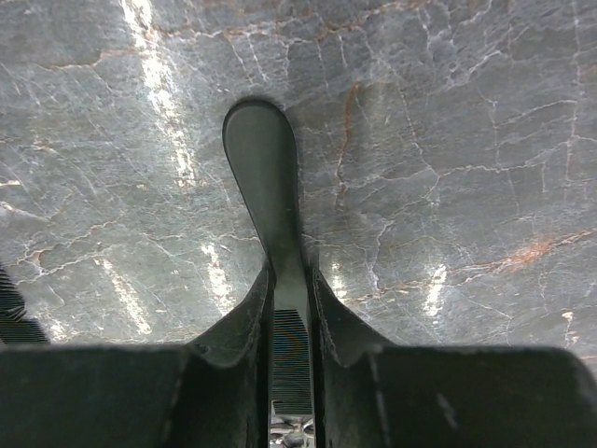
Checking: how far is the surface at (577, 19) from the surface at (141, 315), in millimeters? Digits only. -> 187
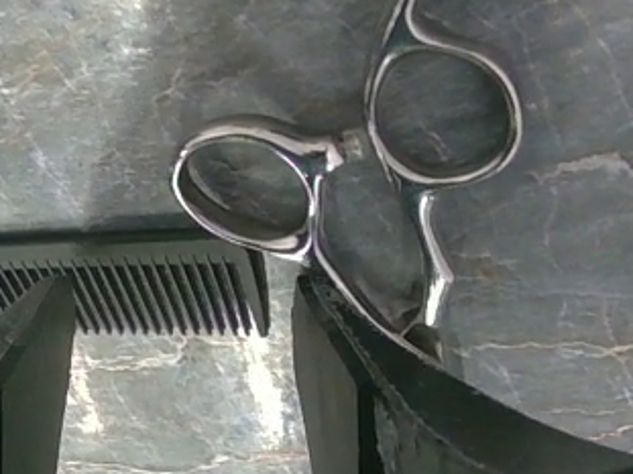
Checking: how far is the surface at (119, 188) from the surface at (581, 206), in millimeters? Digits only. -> 78
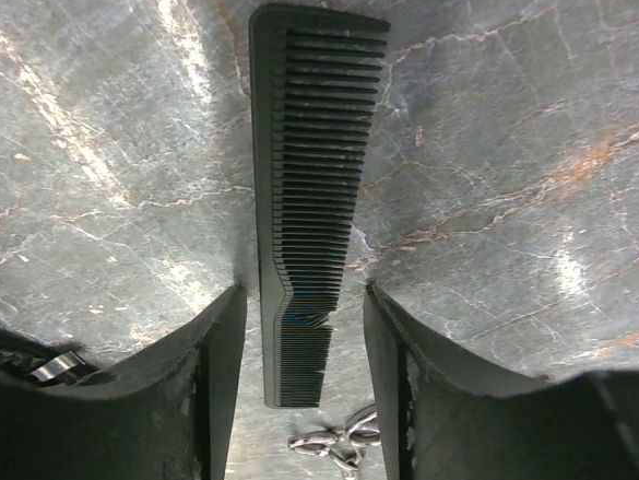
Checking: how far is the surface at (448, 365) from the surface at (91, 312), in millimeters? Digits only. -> 139
